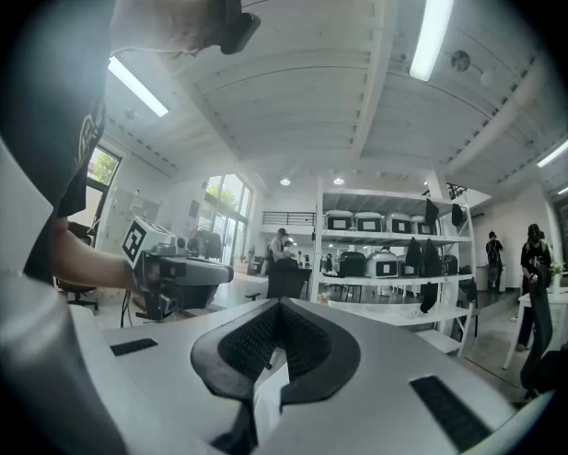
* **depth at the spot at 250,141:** 1.98 meters
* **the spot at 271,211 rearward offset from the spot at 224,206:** 2.00 meters
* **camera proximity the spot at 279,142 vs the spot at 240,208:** The spot at 279,142
